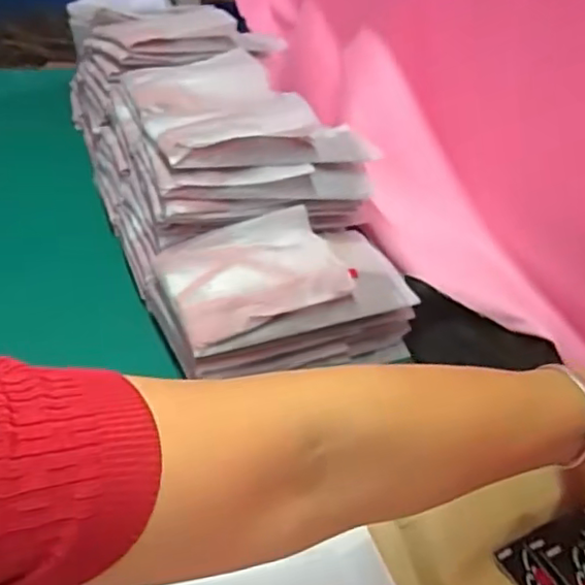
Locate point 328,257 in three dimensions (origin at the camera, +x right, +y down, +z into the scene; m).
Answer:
(0.031, -0.032, 0.573)

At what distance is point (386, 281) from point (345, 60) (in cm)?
34.0

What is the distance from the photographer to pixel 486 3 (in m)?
0.596

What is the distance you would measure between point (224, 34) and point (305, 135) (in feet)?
0.860

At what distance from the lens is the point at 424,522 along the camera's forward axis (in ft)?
1.529

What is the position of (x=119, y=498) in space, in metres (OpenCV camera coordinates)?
(-0.058, 0.069, 0.215)

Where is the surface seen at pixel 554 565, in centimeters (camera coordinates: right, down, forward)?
(17.1, 17.8, 43.8)

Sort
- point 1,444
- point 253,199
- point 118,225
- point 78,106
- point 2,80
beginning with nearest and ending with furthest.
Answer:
point 1,444
point 253,199
point 118,225
point 78,106
point 2,80

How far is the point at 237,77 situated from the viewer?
2.249 feet

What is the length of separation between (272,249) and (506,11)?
0.979 feet

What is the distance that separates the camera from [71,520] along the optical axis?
205 mm

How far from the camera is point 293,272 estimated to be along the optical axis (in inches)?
21.57

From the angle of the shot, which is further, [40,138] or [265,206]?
[40,138]

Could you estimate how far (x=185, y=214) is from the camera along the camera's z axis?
56.4cm

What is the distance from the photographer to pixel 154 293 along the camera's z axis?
59.9 centimetres

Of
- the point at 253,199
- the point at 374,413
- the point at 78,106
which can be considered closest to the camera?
the point at 374,413

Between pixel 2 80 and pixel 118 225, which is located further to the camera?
pixel 2 80

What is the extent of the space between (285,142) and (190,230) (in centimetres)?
11.9

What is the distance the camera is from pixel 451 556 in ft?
1.468

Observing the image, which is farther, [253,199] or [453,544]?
[253,199]

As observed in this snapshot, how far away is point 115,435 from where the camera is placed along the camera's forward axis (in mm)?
222

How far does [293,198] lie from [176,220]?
112 millimetres

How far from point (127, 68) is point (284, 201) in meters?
0.287
